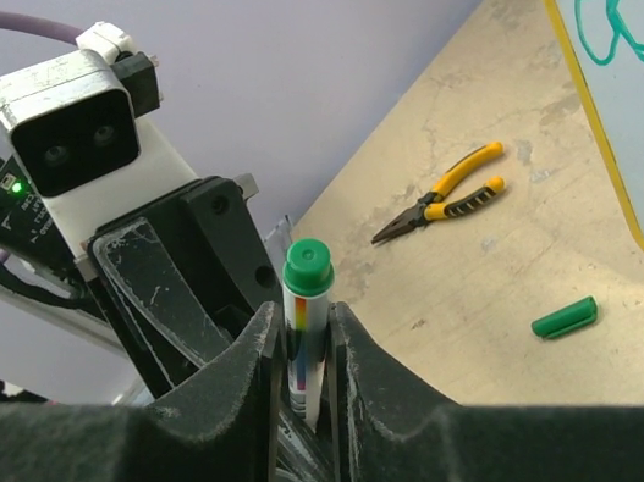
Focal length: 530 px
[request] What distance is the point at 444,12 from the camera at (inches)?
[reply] ~27.7 inches
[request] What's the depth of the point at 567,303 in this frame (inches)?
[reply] ~13.9 inches
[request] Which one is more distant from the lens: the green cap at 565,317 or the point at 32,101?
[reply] the green cap at 565,317
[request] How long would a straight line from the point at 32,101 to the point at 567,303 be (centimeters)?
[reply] ~32.6 centimeters
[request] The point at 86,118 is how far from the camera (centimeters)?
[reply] ~18.0 centimeters
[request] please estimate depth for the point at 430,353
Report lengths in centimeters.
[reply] ~42.4 centimeters
